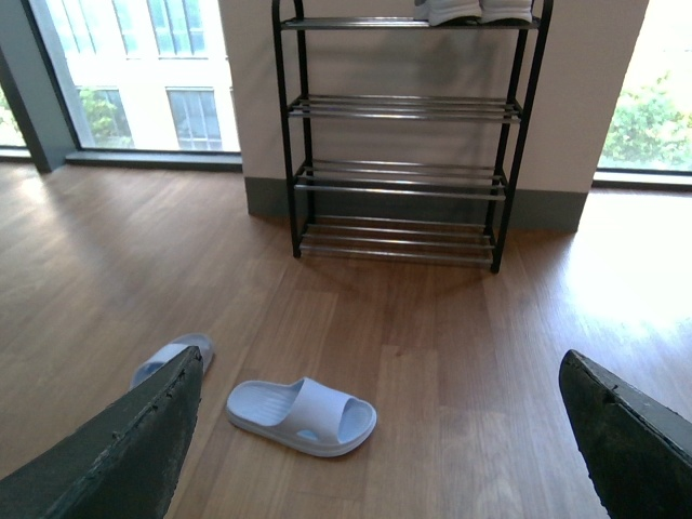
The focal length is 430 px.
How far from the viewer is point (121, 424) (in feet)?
0.234

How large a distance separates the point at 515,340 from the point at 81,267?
1.053m

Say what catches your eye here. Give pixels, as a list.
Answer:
- rack (400, 142)

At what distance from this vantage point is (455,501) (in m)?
0.604

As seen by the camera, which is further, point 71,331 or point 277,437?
point 71,331

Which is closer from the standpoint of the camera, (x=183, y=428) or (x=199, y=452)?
(x=183, y=428)

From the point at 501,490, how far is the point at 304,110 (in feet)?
3.006

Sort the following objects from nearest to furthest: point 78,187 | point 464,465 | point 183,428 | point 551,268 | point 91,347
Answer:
point 183,428, point 464,465, point 91,347, point 551,268, point 78,187

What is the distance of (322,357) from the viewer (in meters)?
0.829

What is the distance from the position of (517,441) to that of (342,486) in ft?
0.930

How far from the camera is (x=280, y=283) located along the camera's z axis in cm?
102.7

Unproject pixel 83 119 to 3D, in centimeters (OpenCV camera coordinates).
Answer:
(-107.4, -59.4, 174.5)

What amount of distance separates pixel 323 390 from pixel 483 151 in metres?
0.815

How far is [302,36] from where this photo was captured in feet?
3.415

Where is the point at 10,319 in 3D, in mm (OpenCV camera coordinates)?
(-735, 120, 933)

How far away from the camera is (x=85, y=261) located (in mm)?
1119

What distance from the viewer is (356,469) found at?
0.645 metres

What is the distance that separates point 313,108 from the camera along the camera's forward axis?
3.602 ft
